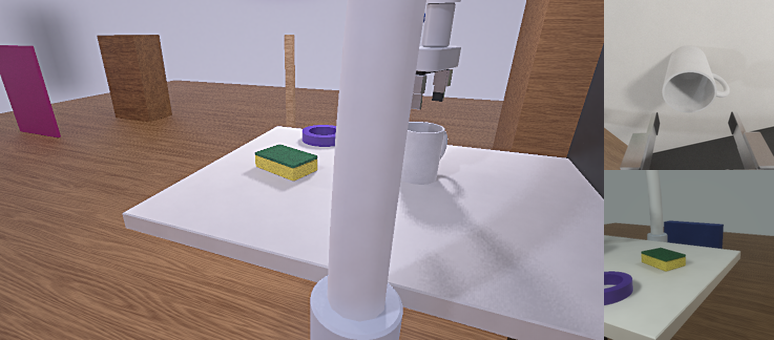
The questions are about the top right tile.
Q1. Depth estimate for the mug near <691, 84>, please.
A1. Looks like 256 millimeters.

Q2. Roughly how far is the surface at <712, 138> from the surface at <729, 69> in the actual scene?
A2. They're about 265 millimeters apart.

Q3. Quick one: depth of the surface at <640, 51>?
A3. 236 millimeters.

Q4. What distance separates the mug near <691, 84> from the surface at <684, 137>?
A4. My estimate is 236 millimeters.

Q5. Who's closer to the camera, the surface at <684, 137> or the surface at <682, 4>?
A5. Looks like the surface at <682, 4>.

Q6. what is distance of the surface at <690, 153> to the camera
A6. About 417 millimeters.

